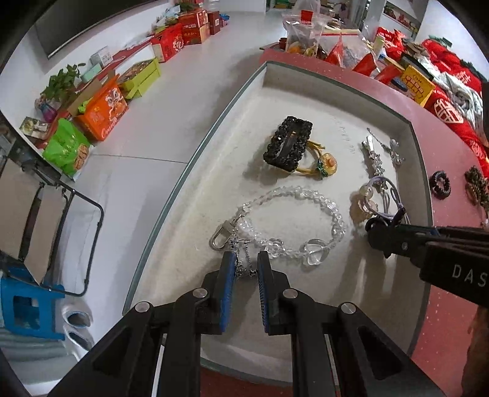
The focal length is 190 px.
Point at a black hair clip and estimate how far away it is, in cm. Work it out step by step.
Pixel: (286, 149)
Endpoints: (273, 135), (305, 150)
Size in the image = sqrt((305 - 273)^2 + (150 - 135)^2) = 35 px
Real size ≈ 2.9 cm
Depth = focal length * real size / size in the image = 190 * 2.9 / 35 = 15.7 cm
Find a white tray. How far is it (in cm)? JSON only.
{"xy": [226, 174], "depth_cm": 15.3}
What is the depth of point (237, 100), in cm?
15.0
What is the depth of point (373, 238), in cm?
12.5
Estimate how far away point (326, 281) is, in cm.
12.2
